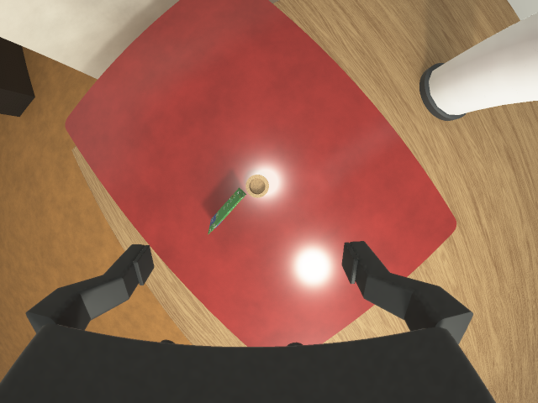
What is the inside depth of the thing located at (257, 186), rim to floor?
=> approx. 1.0cm
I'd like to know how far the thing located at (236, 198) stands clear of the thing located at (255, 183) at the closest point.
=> approx. 0.4cm
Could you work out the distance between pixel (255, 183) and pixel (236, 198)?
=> approx. 4.7cm
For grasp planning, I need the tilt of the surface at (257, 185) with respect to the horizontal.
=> approx. 0 degrees
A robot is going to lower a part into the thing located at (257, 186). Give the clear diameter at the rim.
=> approx. 2.1cm
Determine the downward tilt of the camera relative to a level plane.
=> approx. 83 degrees
